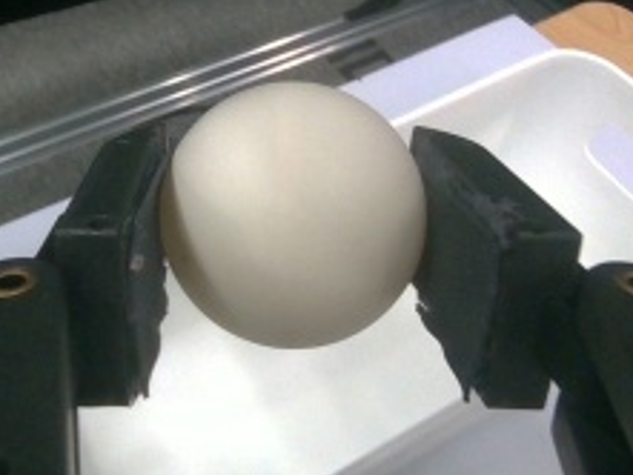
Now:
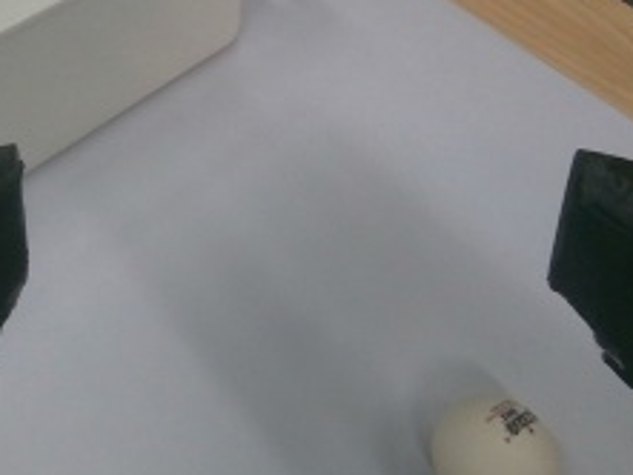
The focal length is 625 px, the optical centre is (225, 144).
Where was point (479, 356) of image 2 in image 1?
out of view
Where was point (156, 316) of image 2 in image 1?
out of view
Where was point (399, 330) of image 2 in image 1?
out of view
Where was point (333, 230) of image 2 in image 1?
out of view
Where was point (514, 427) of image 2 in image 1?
out of view
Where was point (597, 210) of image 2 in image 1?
on the gripper
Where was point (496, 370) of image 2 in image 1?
out of view
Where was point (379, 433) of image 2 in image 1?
out of view
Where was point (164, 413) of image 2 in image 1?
out of view
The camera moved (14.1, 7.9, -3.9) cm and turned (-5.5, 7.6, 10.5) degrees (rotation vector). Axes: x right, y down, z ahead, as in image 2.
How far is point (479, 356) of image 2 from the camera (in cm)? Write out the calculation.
Same point in image 1: out of view, so can't triangulate
Depth ≈ 25.0 cm
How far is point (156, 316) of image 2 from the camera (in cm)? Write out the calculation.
Same point in image 1: out of view, so can't triangulate
Depth ≈ 26.3 cm
